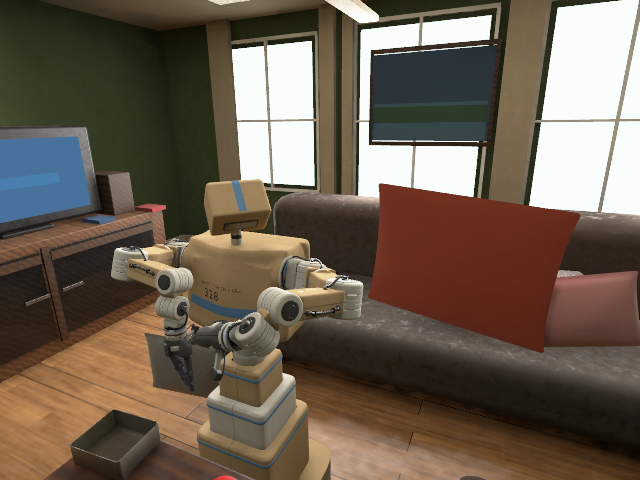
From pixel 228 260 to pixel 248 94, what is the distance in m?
3.714

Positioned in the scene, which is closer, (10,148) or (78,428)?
(78,428)

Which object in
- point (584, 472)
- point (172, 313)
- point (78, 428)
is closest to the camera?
point (172, 313)

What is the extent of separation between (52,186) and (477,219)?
3.020 m

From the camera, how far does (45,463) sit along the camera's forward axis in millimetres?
1937

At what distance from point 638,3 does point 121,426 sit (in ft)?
13.630

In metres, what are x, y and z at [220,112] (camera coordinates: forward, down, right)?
(4.643, -1.516, -1.183)

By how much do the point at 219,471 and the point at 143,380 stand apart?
1860 mm

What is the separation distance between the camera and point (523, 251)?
1798 millimetres

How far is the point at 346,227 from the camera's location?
10.051ft

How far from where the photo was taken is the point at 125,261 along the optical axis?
3.648 feet

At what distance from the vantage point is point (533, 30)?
3.176 metres

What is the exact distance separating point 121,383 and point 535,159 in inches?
147.70

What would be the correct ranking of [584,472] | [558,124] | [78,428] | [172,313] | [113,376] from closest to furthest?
[172,313] < [584,472] < [78,428] < [113,376] < [558,124]

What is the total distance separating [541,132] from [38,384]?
4.283 metres

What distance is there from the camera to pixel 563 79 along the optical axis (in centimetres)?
323.7

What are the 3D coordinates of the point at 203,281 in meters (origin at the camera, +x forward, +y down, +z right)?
(1.345, 0.143, -0.401)

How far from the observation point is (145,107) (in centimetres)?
476.6

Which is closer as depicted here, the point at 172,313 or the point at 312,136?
the point at 172,313

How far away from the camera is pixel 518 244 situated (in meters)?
1.802

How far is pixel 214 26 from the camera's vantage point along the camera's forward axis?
437.1 cm

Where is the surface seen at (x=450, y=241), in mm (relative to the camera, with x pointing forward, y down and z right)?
(1967, 8, 657)

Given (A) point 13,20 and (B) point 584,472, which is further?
(A) point 13,20
